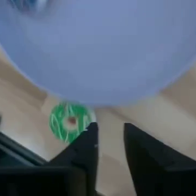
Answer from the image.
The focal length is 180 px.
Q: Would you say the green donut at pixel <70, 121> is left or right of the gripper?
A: Left
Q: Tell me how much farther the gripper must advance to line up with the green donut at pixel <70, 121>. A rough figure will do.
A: 6 centimetres
